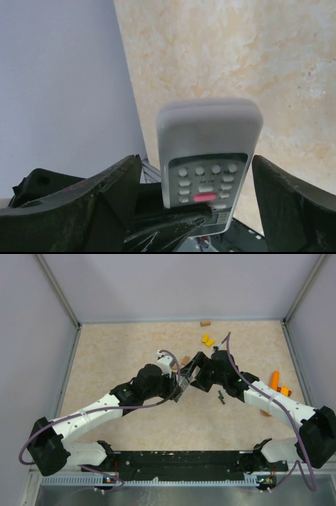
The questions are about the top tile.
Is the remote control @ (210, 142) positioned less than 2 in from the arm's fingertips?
yes
